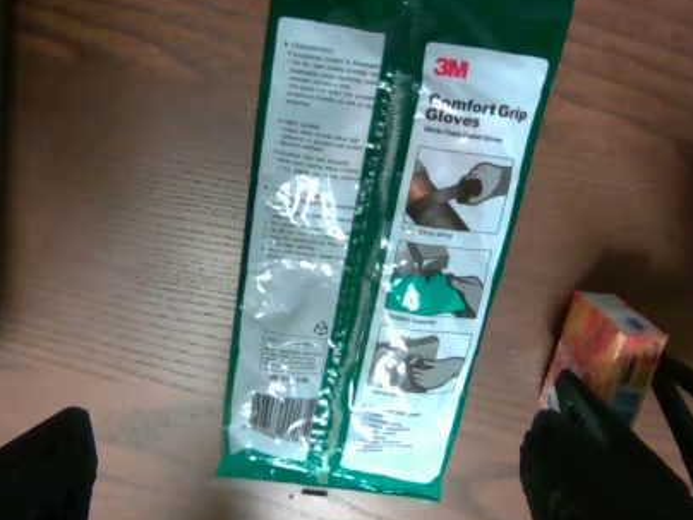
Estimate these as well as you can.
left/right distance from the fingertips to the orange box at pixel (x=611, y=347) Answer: Right by 14.5cm
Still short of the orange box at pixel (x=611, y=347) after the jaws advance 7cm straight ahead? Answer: Yes
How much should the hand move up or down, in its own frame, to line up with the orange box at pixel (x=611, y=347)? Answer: Down by 8.7cm
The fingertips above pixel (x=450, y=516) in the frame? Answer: Yes
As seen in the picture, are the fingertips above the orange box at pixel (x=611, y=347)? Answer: No
